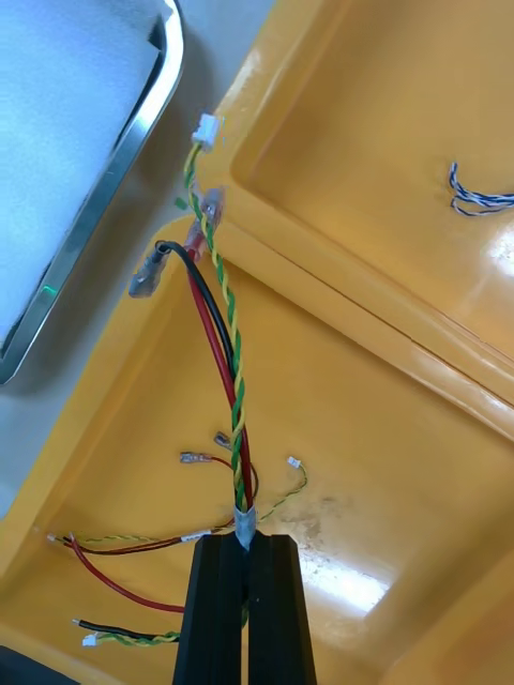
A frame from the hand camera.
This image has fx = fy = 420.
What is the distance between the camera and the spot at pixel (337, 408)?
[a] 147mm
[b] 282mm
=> b
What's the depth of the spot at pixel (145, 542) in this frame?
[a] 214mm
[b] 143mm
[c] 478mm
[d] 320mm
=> d
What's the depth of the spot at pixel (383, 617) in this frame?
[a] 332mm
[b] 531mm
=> a
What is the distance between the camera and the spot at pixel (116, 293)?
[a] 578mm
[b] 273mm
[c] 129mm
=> b
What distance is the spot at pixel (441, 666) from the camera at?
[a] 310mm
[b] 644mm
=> a
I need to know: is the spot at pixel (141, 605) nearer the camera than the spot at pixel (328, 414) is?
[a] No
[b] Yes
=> a
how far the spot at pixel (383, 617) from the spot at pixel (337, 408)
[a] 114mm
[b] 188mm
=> b
